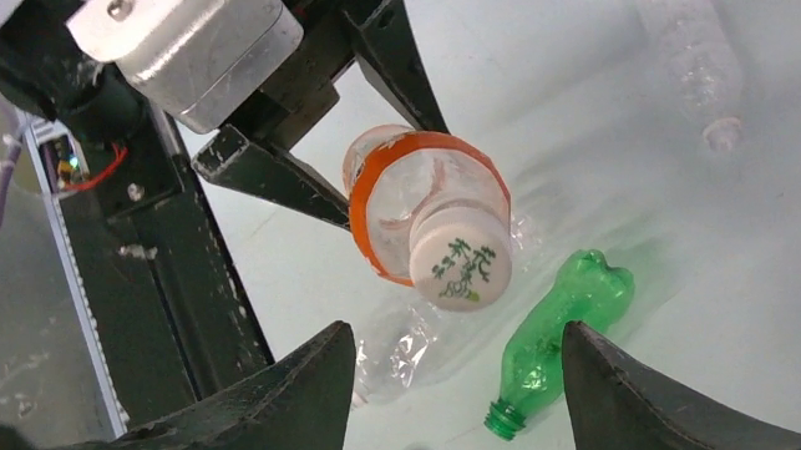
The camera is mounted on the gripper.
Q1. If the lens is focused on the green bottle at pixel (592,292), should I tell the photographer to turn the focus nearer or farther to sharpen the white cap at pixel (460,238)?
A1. nearer

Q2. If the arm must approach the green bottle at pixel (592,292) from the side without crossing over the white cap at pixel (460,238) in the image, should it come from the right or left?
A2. right

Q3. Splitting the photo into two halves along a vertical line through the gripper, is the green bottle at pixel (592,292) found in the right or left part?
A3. right

